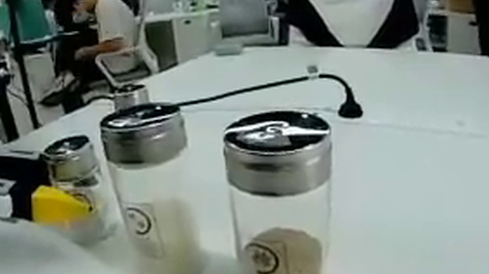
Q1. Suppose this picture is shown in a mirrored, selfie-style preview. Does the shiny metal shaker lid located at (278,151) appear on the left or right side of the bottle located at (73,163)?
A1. left

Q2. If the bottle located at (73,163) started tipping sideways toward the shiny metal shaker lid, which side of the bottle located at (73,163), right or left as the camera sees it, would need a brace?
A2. right

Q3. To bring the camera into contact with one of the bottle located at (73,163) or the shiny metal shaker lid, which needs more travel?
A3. the bottle

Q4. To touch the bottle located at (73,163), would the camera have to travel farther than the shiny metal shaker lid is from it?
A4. yes

